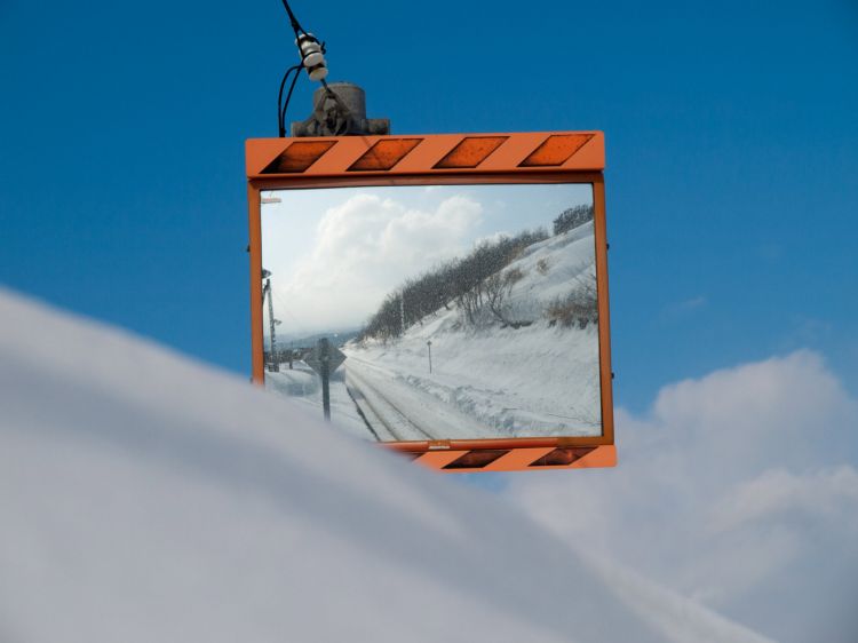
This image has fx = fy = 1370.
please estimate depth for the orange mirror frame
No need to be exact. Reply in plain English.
That's 8 feet.

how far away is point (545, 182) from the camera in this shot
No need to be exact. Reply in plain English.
Roughly 8 feet.

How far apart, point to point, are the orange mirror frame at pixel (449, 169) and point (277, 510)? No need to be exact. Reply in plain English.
They're about 5 feet apart.

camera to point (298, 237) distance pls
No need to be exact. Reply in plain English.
Roughly 8 feet from the viewpoint.

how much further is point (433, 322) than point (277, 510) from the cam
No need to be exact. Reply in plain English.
4 feet, approximately.

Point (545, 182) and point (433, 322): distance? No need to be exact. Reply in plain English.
~1 foot

